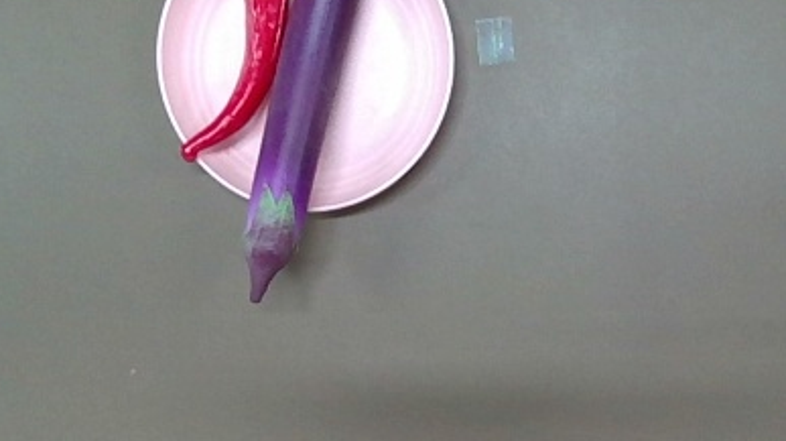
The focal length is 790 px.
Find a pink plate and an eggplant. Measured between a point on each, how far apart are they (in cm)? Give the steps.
Pink plate: at (395, 92), depth ≈ 53.5 cm
Eggplant: at (321, 11), depth ≈ 49.6 cm
Offset across the image ≈ 5.9 cm
Depth offset = 53.5 − 49.6 = 3.9 cm
Total distance = √(offset across the image² + depth offset²) = √(5.9² + 3.9²) = 7.1 cm
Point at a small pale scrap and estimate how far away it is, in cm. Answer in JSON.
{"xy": [498, 29], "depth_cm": 53.4}
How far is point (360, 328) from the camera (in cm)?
56.3
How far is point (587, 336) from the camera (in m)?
0.56
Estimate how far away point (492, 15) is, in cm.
53.3
